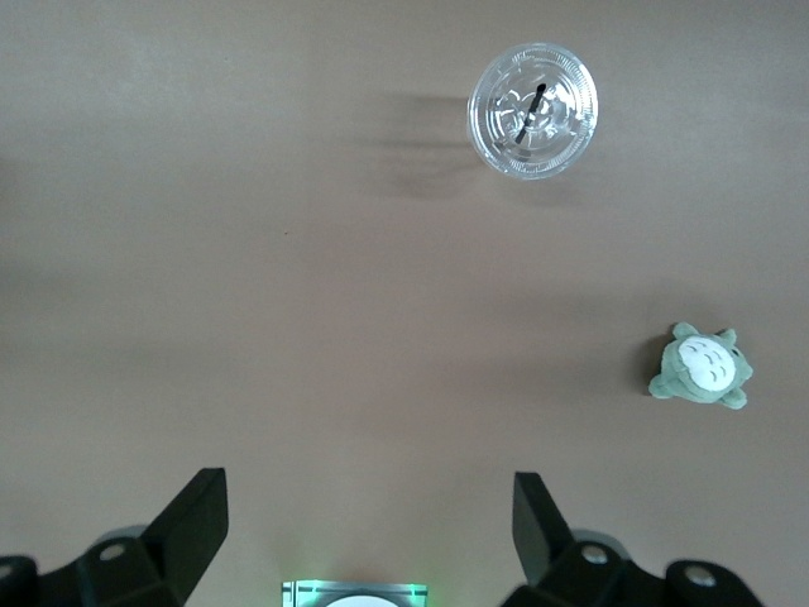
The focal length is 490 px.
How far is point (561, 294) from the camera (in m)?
0.556
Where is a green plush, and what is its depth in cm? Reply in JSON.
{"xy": [703, 367], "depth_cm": 52.2}
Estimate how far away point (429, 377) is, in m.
0.575
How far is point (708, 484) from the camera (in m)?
0.628
